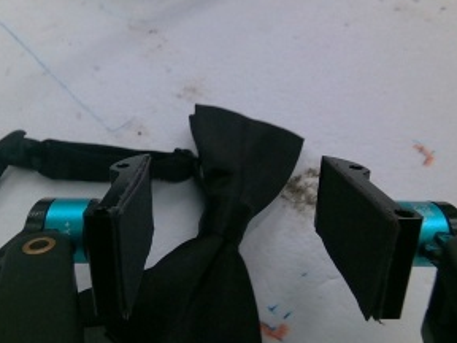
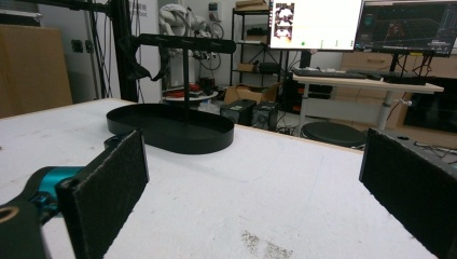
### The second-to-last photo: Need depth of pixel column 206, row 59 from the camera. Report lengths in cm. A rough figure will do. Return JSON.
{"value_cm": 18}

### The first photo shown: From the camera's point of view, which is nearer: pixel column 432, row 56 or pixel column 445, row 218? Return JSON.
{"value": "pixel column 445, row 218"}

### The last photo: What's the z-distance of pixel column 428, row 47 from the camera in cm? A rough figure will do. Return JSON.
{"value_cm": 142}

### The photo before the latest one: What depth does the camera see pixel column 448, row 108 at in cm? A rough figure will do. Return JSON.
{"value_cm": 17}

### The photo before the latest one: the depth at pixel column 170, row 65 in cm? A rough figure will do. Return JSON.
{"value_cm": 18}

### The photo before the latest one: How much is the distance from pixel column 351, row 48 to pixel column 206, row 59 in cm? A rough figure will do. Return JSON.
{"value_cm": 8}

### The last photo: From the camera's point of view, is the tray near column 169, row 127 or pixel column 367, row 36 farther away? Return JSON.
{"value": "pixel column 367, row 36"}

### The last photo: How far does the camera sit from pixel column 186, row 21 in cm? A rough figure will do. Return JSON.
{"value_cm": 286}

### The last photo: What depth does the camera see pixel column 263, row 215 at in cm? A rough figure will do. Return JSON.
{"value_cm": 27}

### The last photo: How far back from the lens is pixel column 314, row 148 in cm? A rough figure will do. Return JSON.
{"value_cm": 45}

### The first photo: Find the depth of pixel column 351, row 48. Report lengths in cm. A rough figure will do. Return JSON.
{"value_cm": 19}

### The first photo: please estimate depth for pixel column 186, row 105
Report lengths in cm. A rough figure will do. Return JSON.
{"value_cm": 17}

